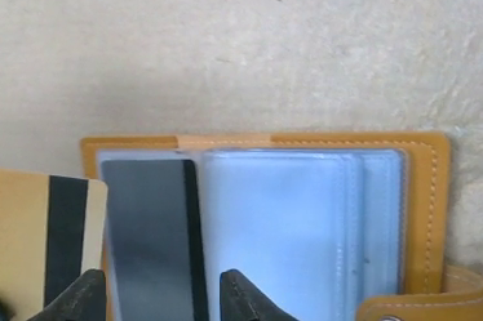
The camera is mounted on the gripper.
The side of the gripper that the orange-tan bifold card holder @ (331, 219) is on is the right.
